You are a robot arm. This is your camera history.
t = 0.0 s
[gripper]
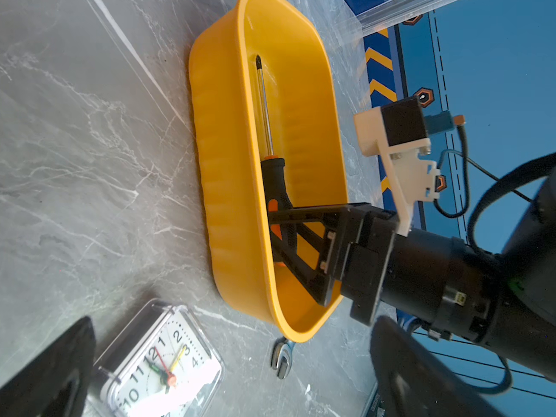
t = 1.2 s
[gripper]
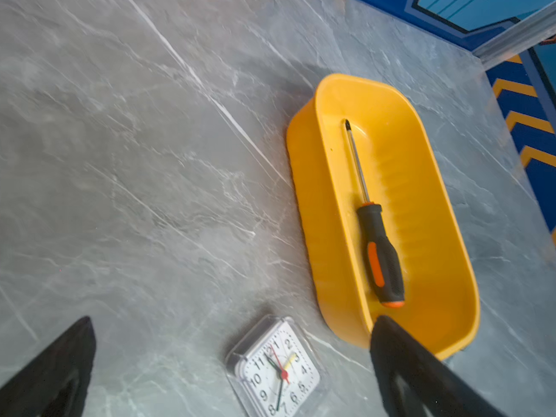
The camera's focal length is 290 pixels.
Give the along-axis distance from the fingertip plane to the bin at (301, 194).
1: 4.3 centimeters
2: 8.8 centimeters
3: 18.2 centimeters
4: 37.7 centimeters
3
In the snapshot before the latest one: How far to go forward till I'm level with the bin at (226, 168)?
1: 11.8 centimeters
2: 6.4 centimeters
1
